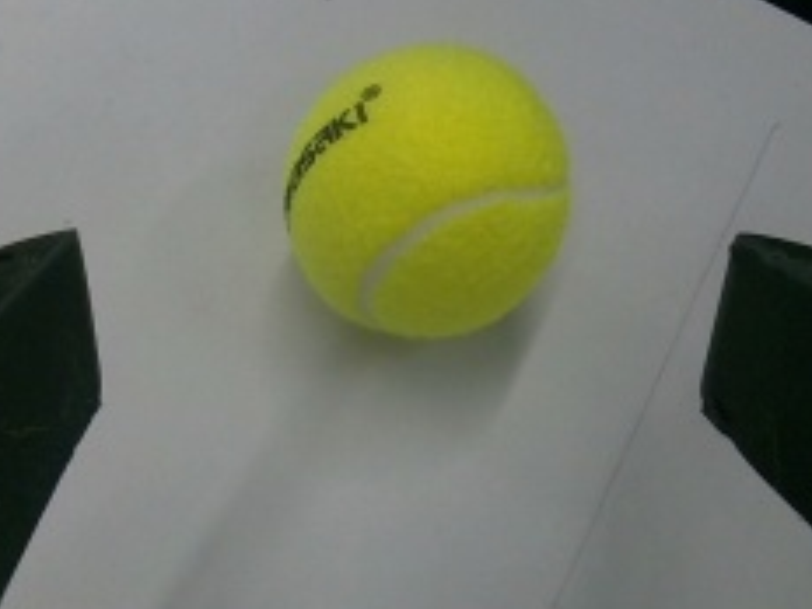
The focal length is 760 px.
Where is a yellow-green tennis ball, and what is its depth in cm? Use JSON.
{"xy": [428, 162], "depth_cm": 14.8}
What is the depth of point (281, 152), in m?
0.222
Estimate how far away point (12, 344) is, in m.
0.080
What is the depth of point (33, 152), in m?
0.208
